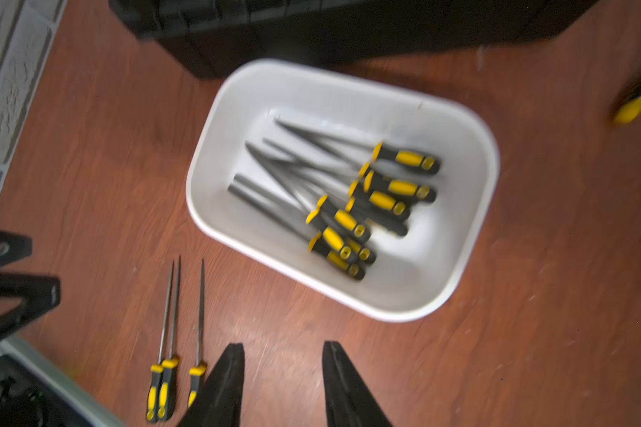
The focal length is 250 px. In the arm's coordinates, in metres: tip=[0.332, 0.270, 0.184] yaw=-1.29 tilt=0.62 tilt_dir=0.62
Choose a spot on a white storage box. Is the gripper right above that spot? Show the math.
White storage box: pixel (337, 103)
Spot straight below the gripper: (328, 290)
Gap right in the image ≈ 0.015 m
Gap up in the image ≈ 0.171 m
Image right, in the arm's axes = (cos(yaw), sin(yaw)) = (cos(-1.29), sin(-1.29)) = (0.277, -0.961)
Image up, in the arm's axes = (-sin(yaw), cos(yaw)) = (0.961, 0.277)
Move = gap right × image right + gap up × image up = 0.015 × (0.277, -0.961) + 0.171 × (0.961, 0.277) = (0.168, 0.033) m
New position = tip + move = (0.332, 0.270) + (0.168, 0.033) = (0.500, 0.303) m
Distance to move = √(0.168² + 0.033²) = 0.171 m
Lined up (within 0.02 m)? 0.171 ≥ 0.02, so no
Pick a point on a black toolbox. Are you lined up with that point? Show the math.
Black toolbox: pixel (214, 34)
Spot straight below the gripper: (328, 290)
Gap right in the image ≈ -0.085 m
Gap up in the image ≈ 0.209 m
Image right, in the arm's axes = (cos(yaw), sin(yaw)) = (cos(-1.29), sin(-1.29)) = (0.277, -0.961)
Image up, in the arm's axes = (-sin(yaw), cos(yaw)) = (0.961, 0.277)
Move = gap right × image right + gap up × image up = -0.085 × (0.277, -0.961) + 0.209 × (0.961, 0.277) = (0.177, 0.140) m
New position = tip + move = (0.332, 0.270) + (0.177, 0.140) = (0.509, 0.410) m
Distance to move = √(0.177² + 0.140²) = 0.226 m
Lined up (within 0.02 m)? 0.226 ≥ 0.02, so no
